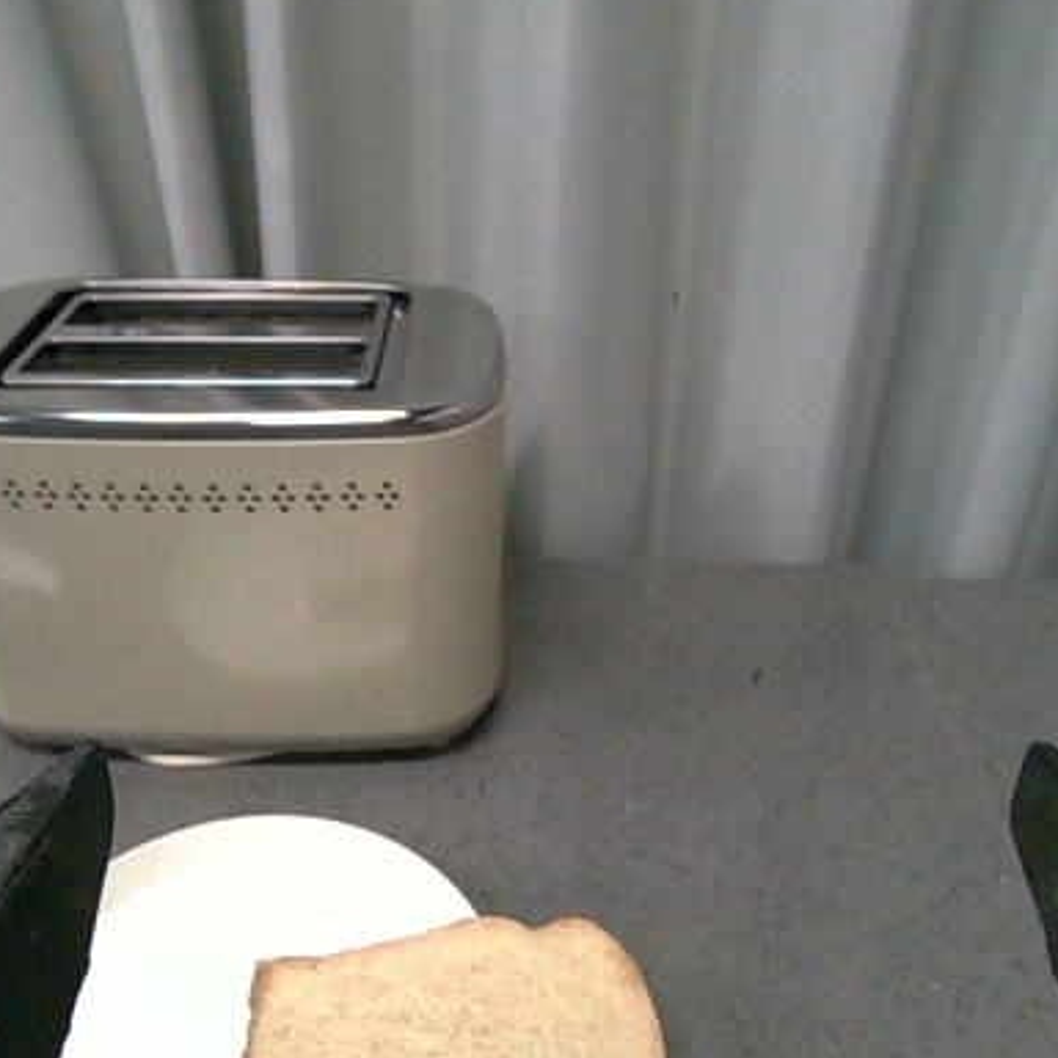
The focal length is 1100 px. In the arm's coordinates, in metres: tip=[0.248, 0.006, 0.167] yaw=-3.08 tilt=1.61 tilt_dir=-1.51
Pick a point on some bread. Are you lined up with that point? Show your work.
Bread: pixel (469, 1048)
Spot straight below the gripper: below the image
Gap right in the image: about -0.010 m
Gap up in the image: about 0.156 m
Image right, in the arm's axes = (cos(yaw), sin(yaw)) = (cos(-3.08), sin(-3.08)) = (-0.998, -0.062)
Image up, in the arm's axes = (-sin(yaw), cos(yaw)) = (0.062, -0.998)
Move = gap right * image right + gap up * image up = -0.010 * (-0.998, -0.062) + 0.156 * (0.062, -0.998) = (0.020, -0.155) m
New position = tip + move = (0.248, 0.006) + (0.020, -0.155) = (0.268, -0.149) m
Distance to move = sqrt(0.020^2 + (-0.155)^2) = 0.156 m
Lined up (within 0.02 m)? 0.156 >= 0.02, so no
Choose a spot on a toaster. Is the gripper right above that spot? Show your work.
Toaster: pixel (213, 500)
Spot straight below the gripper: below the image
Gap right in the image: about -0.106 m
Gap up in the image: about 0.307 m
Image right, in the arm's axes = (cos(yaw), sin(yaw)) = (cos(-3.08), sin(-3.08)) = (-0.998, -0.062)
Image up, in the arm's axes = (-sin(yaw), cos(yaw)) = (0.062, -0.998)
Move = gap right * image right + gap up * image up = -0.106 * (-0.998, -0.062) + 0.307 * (0.062, -0.998) = (0.125, -0.300) m
New position = tip + move = (0.248, 0.006) + (0.125, -0.300) = (0.373, -0.294) m
Distance to move = sqrt(0.125^2 + (-0.300)^2) = 0.325 m
Lined up (within 0.02 m)? 0.325 >= 0.02, so no
